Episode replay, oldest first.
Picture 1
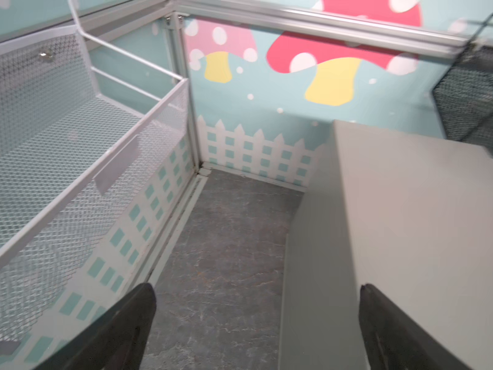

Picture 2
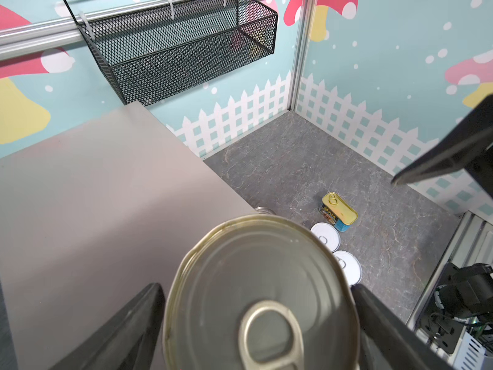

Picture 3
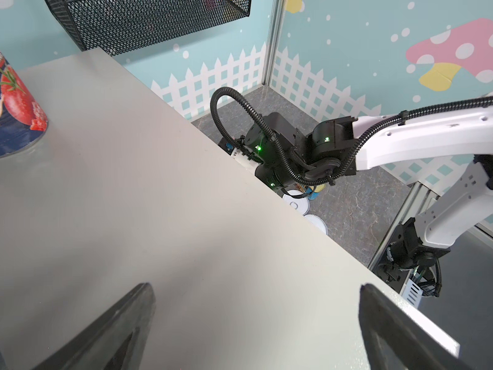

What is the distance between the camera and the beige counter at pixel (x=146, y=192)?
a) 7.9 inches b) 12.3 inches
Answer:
a
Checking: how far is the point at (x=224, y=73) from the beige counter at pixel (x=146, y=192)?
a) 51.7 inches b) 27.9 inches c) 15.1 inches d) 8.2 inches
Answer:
b
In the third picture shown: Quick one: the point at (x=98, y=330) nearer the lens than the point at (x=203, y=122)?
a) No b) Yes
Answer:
b
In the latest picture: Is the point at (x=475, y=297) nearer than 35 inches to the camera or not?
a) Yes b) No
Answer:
a
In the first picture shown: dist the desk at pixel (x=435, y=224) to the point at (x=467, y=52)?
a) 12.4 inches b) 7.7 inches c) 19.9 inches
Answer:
a
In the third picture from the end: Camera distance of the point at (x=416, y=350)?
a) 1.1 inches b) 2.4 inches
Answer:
b
